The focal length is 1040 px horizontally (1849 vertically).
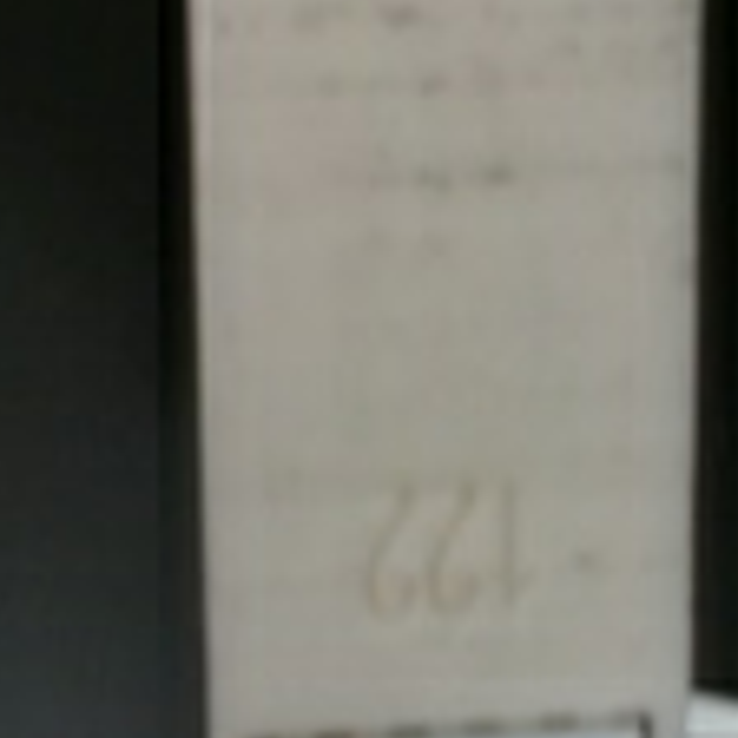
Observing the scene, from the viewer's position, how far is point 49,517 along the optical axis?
11.2cm

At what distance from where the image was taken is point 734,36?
116 mm

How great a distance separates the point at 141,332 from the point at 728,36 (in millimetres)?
67

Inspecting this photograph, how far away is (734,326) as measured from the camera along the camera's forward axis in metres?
0.121

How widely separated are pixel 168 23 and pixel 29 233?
0.019 m

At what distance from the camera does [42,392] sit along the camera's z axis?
0.111m

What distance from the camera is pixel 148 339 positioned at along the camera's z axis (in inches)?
4.38

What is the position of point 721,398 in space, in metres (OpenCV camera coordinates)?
(0.041, 0.002, 0.122)

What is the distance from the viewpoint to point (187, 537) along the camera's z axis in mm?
115

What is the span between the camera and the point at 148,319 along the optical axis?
0.111 m

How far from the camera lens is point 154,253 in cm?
11.0

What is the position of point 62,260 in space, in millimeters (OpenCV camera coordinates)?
(-32, -6, 109)

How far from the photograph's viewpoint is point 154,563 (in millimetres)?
115

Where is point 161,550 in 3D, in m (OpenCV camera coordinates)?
(-0.023, 0.011, 0.115)
